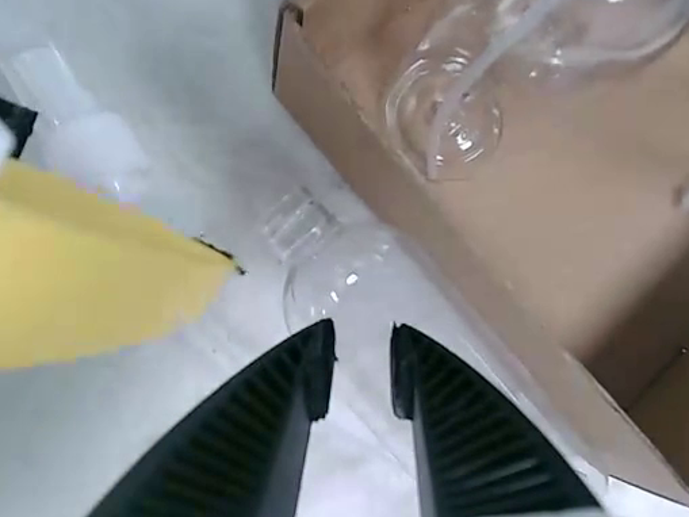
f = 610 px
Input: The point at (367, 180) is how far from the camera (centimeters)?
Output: 17.2 cm
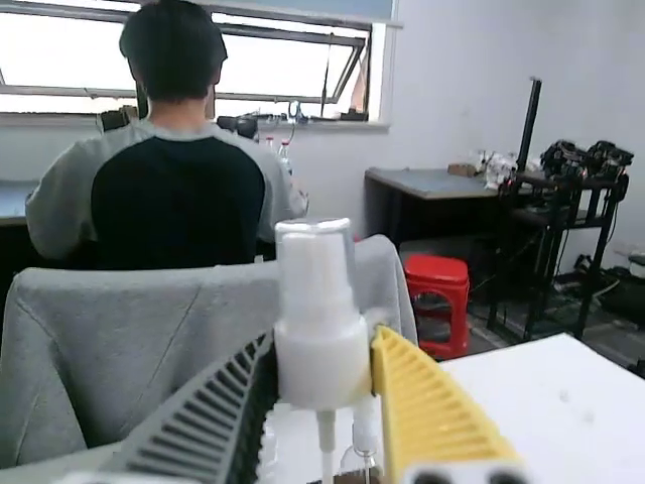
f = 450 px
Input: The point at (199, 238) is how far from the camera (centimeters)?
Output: 73.0 cm
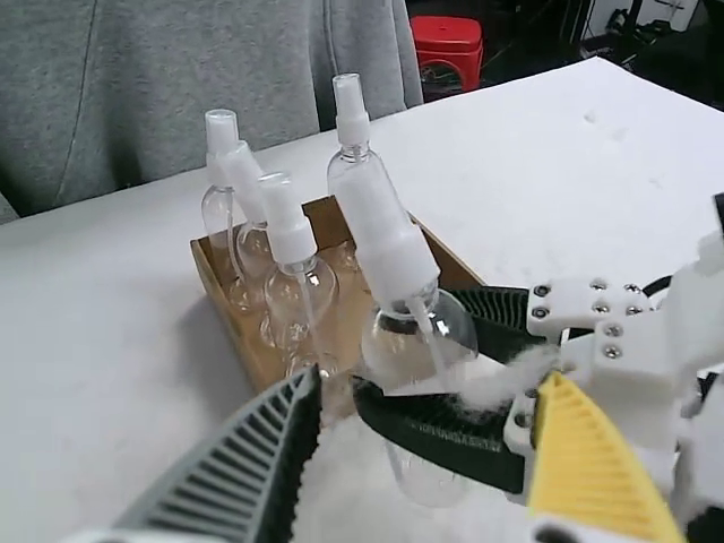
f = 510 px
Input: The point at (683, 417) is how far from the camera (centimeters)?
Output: 13.4 cm
